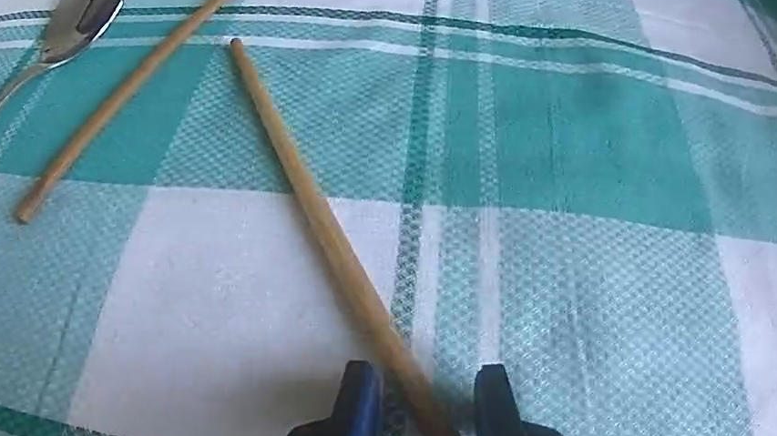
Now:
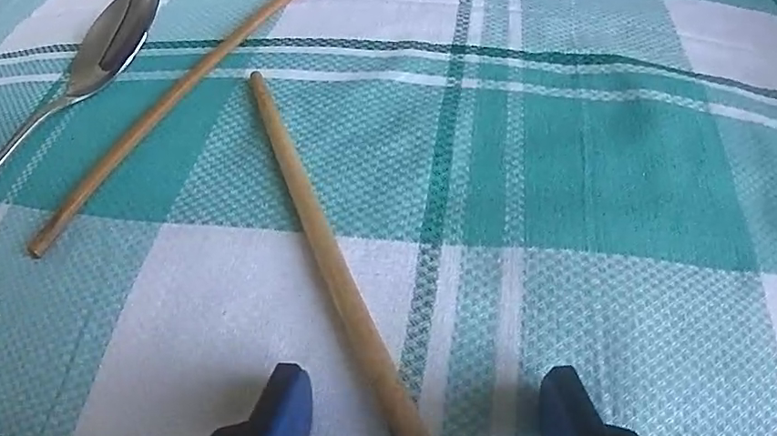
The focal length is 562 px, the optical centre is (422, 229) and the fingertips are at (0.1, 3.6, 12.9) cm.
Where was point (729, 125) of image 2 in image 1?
[685, 99]
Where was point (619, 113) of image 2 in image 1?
[583, 85]
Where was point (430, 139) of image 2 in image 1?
[406, 106]
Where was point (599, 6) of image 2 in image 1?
out of view
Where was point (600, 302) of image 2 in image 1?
[571, 258]
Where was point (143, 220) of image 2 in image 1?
[130, 184]
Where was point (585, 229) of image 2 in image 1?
[555, 192]
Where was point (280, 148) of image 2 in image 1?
[264, 112]
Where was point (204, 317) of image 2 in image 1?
[198, 276]
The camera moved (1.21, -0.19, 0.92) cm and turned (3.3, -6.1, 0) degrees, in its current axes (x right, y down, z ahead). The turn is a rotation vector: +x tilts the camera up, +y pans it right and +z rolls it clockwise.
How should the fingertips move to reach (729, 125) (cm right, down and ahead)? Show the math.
Same point in image 1: (685, 99)
Lens distortion: too large to triangulate
Depth ≈ 18.5 cm
Right of the camera ≈ 11.5 cm
Down from the camera ≈ -3.9 cm
Offset = (right, down, depth) − fingertips = (11.5, -3.9, 18.5) − (0.1, 3.6, 12.9) = (11.4, -7.5, 5.6) cm
Would the fingertips close on that exact spot? no
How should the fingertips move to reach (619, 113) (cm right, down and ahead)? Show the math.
Same point in image 1: (583, 85)
Lens distortion: too large to triangulate
Depth ≈ 18.7 cm
Right of the camera ≈ 7.0 cm
Down from the camera ≈ -4.1 cm
Offset = (right, down, depth) − fingertips = (7.0, -4.1, 18.7) − (0.1, 3.6, 12.9) = (6.9, -7.7, 5.8) cm
Would the fingertips close on that exact spot? no
